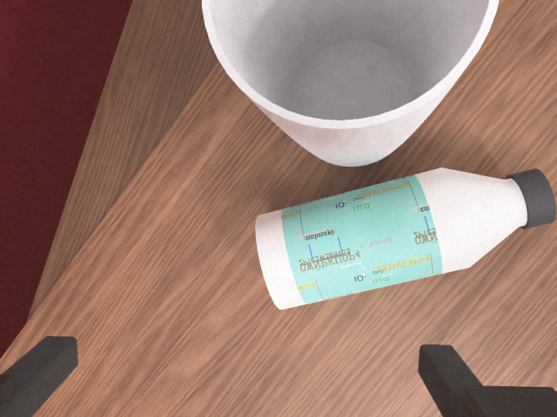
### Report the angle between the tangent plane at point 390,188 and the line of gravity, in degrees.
33

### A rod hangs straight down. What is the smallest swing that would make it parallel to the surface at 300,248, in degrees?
81

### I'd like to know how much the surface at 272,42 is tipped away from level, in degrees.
88

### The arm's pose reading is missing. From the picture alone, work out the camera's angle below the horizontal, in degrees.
80

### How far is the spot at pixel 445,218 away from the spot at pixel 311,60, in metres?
0.129

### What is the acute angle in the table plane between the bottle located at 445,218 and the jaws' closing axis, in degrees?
15

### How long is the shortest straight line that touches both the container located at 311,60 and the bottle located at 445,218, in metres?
0.013

